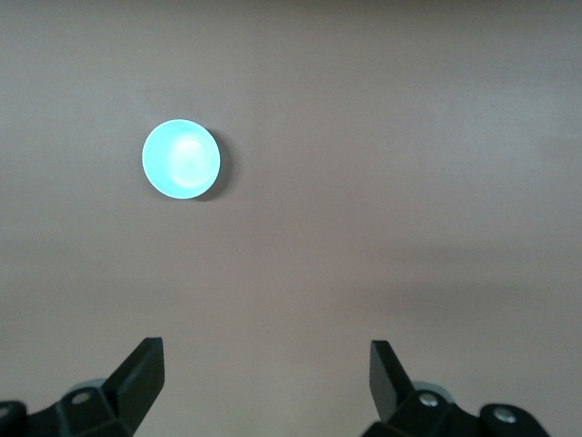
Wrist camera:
Please estimate how far point 85,92 lies from point 374,180.
A. 14 inches
B. 10 inches
C. 19 inches
-> C
Is point 130,188 nearer than 30 inches to the camera or not?
A. Yes
B. No
-> A
How far is point 85,92 from me, looking through this camera?
A. 13 inches
B. 37 inches
C. 61 inches
D. 22 inches
-> D
what is distance of point 551,39 to the camera
A. 32 inches
B. 22 inches
-> B
What's the range from the camera to point 436,181?
A. 15 inches
B. 52 inches
C. 23 inches
D. 34 inches
-> C
How far away does point 174,273 sit from the point where this was shot?
A. 24 inches
B. 13 inches
-> A
I'm wondering how far point 130,188 is from point 174,273.
A. 13 inches
B. 6 inches
-> B
